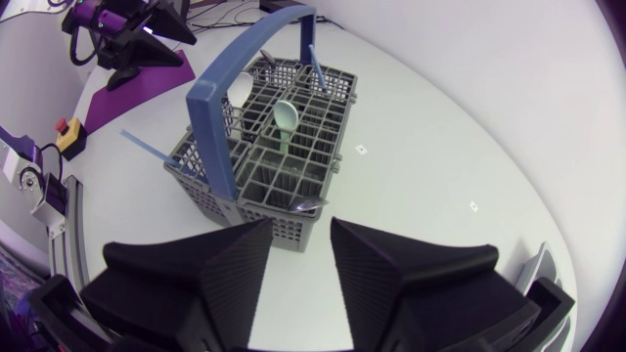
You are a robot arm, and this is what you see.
Which sits in front relative to the camera, the point at <248, 139> or the point at <183, 91>? Tell me briefly.
I'd say the point at <248, 139>.
What distance is the point at <187, 211> from the camera at? A rough figure will do. Tell me briefly.
It's about 28cm away.
Can you tell me whether the point at <246, 49> or the point at <325, 99> is closer to the camera? Tell me briefly.
The point at <246, 49>, by the look of it.
